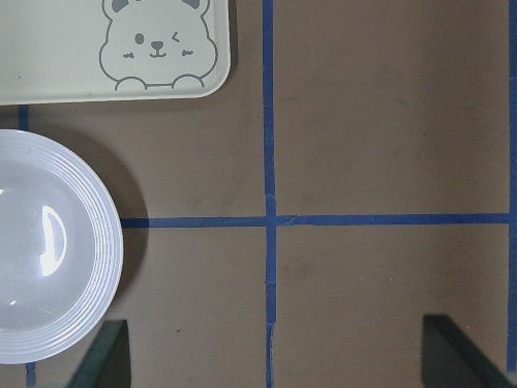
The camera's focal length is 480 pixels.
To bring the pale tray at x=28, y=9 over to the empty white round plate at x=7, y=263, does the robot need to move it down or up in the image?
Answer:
down
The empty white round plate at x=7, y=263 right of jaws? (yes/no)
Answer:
no
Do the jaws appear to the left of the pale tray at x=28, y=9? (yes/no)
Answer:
no
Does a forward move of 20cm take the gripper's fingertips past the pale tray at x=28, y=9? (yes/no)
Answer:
no
